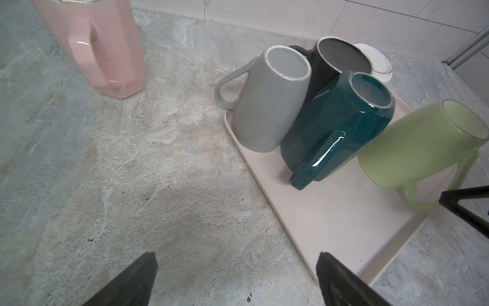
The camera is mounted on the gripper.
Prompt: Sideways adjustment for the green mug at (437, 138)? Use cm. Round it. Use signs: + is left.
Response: -23

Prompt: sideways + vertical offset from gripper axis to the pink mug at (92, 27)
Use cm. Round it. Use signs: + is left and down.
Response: 13, -12

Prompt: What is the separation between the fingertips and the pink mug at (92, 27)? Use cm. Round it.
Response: 22

